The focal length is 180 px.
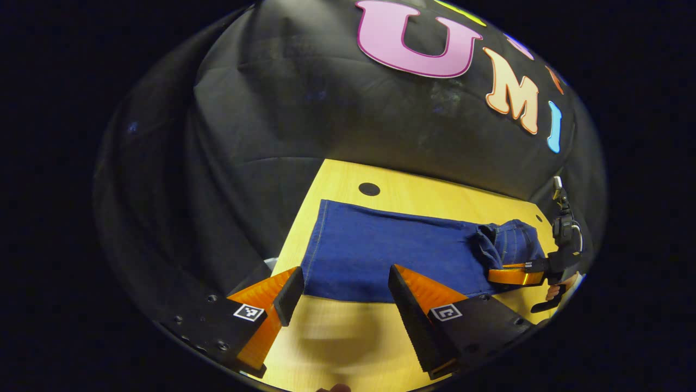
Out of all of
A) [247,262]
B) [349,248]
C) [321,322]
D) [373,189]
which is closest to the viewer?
[321,322]

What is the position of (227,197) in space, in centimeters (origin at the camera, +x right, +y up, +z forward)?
(-43.3, 0.7, 51.5)

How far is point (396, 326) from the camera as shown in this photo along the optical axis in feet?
0.523

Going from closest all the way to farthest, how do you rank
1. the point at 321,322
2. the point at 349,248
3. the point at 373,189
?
the point at 321,322, the point at 349,248, the point at 373,189

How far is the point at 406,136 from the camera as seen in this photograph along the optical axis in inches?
15.71

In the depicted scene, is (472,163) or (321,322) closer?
(321,322)

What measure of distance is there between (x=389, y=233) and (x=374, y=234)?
0.088ft

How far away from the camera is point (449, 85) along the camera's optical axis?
0.270 meters

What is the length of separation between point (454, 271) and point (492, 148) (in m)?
0.417

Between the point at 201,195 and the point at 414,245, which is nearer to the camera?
the point at 414,245

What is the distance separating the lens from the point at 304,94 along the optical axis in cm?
34.2

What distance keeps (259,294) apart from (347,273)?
0.154 m

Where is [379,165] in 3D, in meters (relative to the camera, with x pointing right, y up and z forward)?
(0.089, 0.111, 0.479)

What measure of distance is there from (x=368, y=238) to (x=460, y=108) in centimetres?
40.9

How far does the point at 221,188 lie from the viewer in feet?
1.595

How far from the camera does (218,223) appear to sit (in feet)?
1.642

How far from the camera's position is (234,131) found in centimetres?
39.9

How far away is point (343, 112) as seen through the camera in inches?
14.70

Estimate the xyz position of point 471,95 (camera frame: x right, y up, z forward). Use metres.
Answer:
(0.303, 0.292, 0.269)

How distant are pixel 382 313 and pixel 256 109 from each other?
0.568m

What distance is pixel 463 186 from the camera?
0.476 metres

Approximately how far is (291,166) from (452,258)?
489mm

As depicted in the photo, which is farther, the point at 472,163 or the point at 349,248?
the point at 472,163
